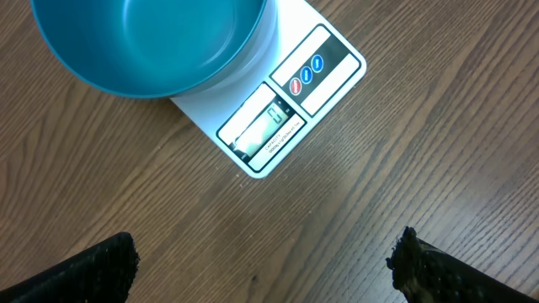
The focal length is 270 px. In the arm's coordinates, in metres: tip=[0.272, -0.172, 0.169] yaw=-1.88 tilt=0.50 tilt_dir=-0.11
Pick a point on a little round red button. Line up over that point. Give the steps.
Little round red button: at (295, 83)
Spot straight below the gripper: (288, 192)
Error right in the image: about 0.006 m
Error up in the image: about 0.102 m
Image right, in the arm's axes = (cos(yaw), sin(yaw)) = (cos(-1.88), sin(-1.88)) = (-0.304, -0.953)
Image up, in the arm's axes = (-sin(yaw), cos(yaw)) = (0.953, -0.304)
Move = error right * image right + error up * image up = 0.006 * (-0.304, -0.953) + 0.102 * (0.953, -0.304) = (0.095, -0.037) m
Goal = tip + move = (0.272, -0.172) + (0.095, -0.037) = (0.367, -0.209) m
Distance to move = sqrt(0.095^2 + (-0.037)^2) = 0.102 m
Lined up before the move (within 0.02 m)? 0.102 >= 0.02, so no
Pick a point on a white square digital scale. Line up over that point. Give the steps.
White square digital scale: at (261, 104)
Spot straight below the gripper: (288, 192)
Error right in the image: about -0.024 m
Error up in the image: about 0.083 m
Image right, in the arm's axes = (cos(yaw), sin(yaw)) = (cos(-1.88), sin(-1.88)) = (-0.304, -0.953)
Image up, in the arm's axes = (-sin(yaw), cos(yaw)) = (0.953, -0.304)
Move = error right * image right + error up * image up = -0.024 * (-0.304, -0.953) + 0.083 * (0.953, -0.304) = (0.086, -0.002) m
Goal = tip + move = (0.272, -0.172) + (0.086, -0.002) = (0.358, -0.174) m
Distance to move = sqrt(0.086^2 + (-0.002)^2) = 0.086 m
Lined up before the move (within 0.02 m)? 0.086 >= 0.02, so no
